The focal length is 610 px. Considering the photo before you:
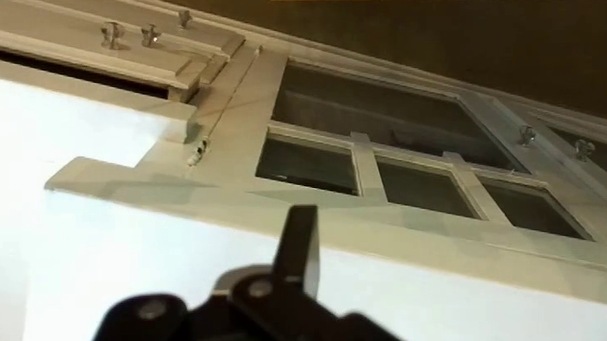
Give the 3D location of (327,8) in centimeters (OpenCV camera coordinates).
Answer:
(5.6, -37.4, 138.9)

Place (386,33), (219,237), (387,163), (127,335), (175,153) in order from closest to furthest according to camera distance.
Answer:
(127,335) < (219,237) < (175,153) < (387,163) < (386,33)

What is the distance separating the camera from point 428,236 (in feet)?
1.566

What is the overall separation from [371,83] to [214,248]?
909 mm

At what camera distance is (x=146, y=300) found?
0.113 metres

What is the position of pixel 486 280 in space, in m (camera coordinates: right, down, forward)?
(0.136, 0.081, 0.441)

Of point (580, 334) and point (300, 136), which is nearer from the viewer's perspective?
point (580, 334)

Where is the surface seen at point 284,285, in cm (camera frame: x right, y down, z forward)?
(-0.3, 2.2, 12.0)

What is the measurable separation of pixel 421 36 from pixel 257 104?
69.3cm

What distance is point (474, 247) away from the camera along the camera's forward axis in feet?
1.569

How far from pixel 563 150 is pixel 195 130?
2.082ft

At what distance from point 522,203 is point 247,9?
35.09 inches

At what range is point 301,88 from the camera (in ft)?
3.477

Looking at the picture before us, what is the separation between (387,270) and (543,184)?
0.447m

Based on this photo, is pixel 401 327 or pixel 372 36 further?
pixel 372 36

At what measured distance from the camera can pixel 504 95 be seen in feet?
4.716

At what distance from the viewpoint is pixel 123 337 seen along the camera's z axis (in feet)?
0.347

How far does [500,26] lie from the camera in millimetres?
1389

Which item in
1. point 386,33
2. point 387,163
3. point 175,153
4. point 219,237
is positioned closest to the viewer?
point 219,237

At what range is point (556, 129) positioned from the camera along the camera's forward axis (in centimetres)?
133.0

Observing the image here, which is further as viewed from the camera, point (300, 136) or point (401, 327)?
point (300, 136)

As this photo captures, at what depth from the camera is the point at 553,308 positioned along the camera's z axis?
1.469ft

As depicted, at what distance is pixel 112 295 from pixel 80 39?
0.430 m
